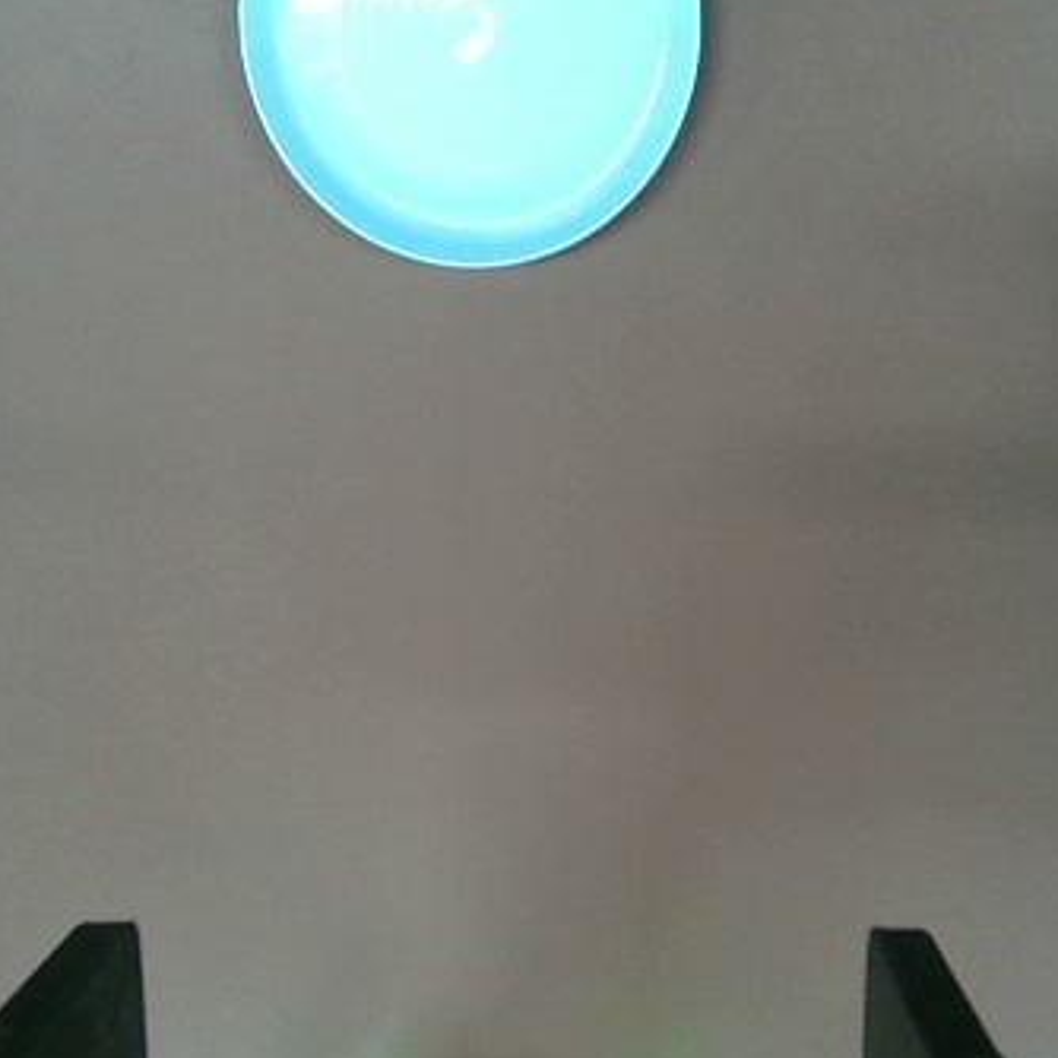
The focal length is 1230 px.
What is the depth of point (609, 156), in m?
0.505
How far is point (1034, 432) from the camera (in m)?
0.544
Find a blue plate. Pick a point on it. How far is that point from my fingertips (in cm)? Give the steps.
Where the fingertips would meet: pixel (503, 997), depth ≈ 16.4 cm
Blue plate: pixel (470, 17), depth ≈ 49.1 cm
Ahead = object depth - fingertip depth = 49.1 - 16.4 = 32.7 cm
Right of the fingertips ≈ -3.4 cm
Down from the fingertips ≈ -26.9 cm
Distance = sqrt(ahead^2 + right^2 + down^2) = sqrt(32.7^2 + (-3.4)^2 + (-26.9)^2) = 42.5 cm
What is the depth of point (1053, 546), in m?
0.562
